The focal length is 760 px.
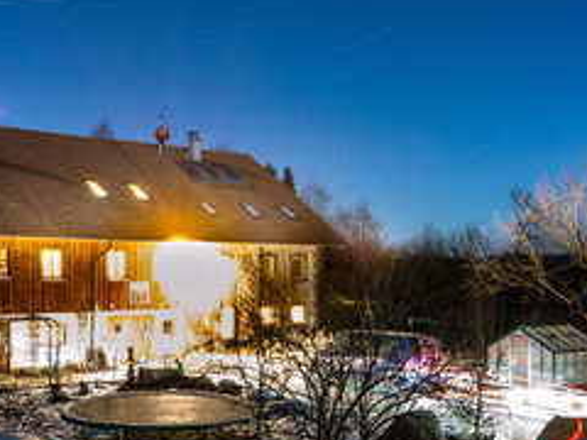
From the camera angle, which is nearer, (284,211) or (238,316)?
(238,316)

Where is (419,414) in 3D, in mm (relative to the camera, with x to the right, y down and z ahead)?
(2773, 4303, 16473)

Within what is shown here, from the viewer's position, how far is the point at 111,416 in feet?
48.2

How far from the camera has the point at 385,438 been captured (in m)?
16.5

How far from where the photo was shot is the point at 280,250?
34859 millimetres

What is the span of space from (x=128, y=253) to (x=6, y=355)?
6203 mm

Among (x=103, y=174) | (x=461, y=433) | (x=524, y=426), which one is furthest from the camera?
(x=103, y=174)

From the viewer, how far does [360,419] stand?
1022 cm

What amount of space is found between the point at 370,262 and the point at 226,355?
18771mm

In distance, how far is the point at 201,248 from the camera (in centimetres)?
3217

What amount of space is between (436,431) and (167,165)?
23.4 m

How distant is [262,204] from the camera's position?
121ft

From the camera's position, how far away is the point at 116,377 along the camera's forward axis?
27.1 metres

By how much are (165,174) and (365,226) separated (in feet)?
100

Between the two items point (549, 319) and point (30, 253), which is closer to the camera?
point (30, 253)

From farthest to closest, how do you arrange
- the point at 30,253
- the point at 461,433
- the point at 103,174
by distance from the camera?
the point at 103,174, the point at 30,253, the point at 461,433

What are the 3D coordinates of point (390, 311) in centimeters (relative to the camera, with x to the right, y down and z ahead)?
(186, 179, 1458)

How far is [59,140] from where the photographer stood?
34874mm

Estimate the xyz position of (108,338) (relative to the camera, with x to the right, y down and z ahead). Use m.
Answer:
(-7.27, 4.70, 29.49)

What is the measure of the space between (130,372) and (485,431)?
12.1 meters

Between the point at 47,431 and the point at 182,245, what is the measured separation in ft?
46.4

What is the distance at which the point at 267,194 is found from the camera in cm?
3822

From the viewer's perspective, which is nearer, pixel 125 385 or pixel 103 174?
pixel 125 385
